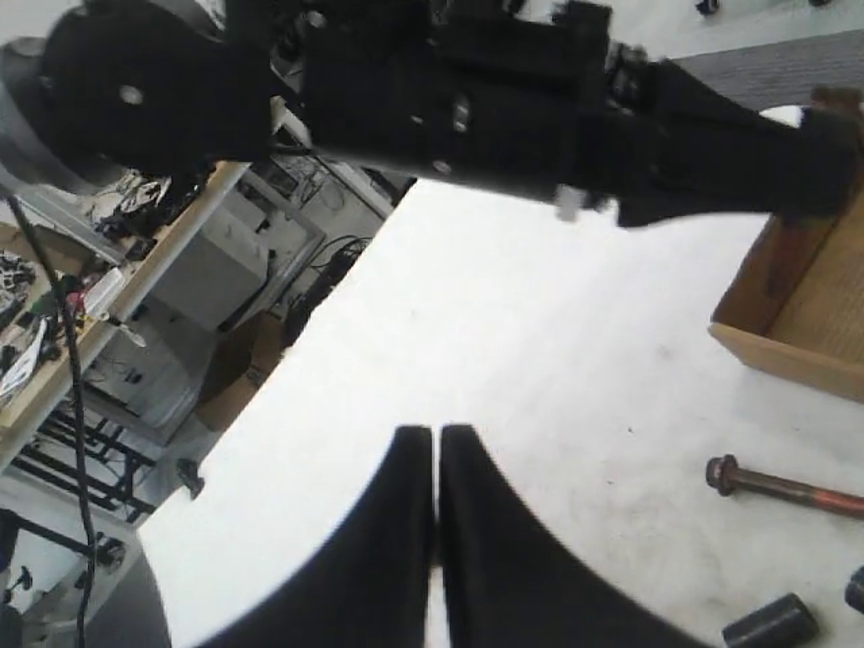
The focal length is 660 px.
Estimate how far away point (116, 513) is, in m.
2.668
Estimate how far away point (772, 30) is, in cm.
169.8
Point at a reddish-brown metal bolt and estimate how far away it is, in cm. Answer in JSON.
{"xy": [724, 475], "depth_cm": 32.2}
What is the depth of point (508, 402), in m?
0.474
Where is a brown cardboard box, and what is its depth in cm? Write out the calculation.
Position in the image: (247, 357)
Endpoints: (200, 417), (276, 317)
Span in the image = sqrt((276 - 200)^2 + (417 - 317)^2) = 126 px
Physical span ≈ 41.8 cm
Depth = focal length * physical span / span in the image = 660 * 41.8 / 126 = 219.0 cm
